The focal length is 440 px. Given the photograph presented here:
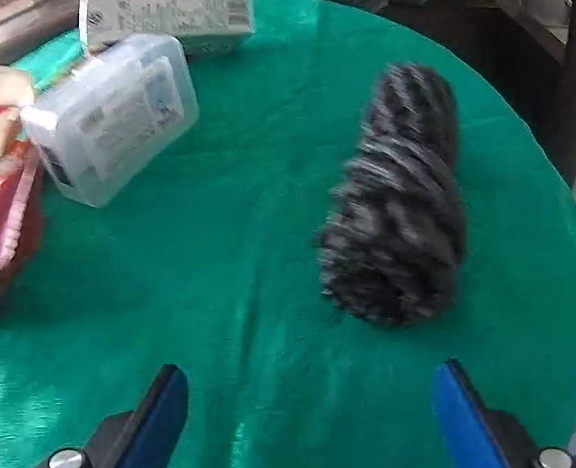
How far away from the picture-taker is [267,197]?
19.3 cm

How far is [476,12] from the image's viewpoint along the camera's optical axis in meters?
0.76

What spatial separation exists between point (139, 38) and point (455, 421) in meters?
0.23

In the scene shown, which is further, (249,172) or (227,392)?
(249,172)

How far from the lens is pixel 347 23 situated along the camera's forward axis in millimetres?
326

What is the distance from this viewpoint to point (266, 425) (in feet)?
0.40

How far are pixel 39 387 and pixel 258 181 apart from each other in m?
0.13

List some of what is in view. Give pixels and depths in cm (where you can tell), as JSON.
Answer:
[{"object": "black net roll", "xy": [395, 199]}, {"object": "clear plastic box", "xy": [114, 120]}, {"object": "white carton", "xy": [165, 16], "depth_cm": 26.2}]

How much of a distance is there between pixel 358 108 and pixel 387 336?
0.456 feet

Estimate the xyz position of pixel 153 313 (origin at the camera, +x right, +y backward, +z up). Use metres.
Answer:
(-0.051, -0.159, -0.029)

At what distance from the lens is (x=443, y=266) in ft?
0.35

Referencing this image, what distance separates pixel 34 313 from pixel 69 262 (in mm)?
29

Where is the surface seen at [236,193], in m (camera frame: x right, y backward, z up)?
(-0.023, -0.198, 0.018)

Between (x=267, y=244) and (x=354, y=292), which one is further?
(x=267, y=244)

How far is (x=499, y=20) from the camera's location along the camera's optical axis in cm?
76.0

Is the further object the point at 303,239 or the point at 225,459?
the point at 303,239

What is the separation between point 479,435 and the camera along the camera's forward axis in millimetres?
78

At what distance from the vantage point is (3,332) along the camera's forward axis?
0.17m
